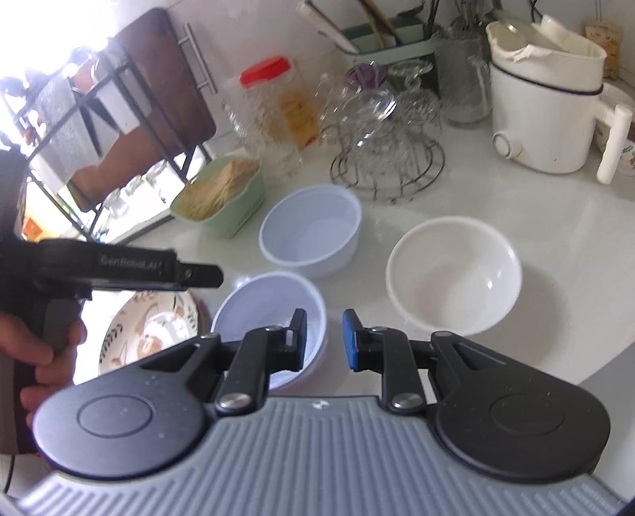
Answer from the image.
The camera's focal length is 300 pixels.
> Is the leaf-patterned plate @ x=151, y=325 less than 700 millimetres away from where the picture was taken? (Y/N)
Y
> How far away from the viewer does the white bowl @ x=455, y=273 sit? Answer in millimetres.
270 millimetres
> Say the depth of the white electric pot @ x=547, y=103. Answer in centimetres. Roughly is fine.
23 centimetres
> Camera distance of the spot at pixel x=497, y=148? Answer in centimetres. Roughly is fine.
33 centimetres
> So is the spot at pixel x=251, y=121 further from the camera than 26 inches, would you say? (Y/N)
N
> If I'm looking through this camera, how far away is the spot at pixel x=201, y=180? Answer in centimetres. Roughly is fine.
44 centimetres
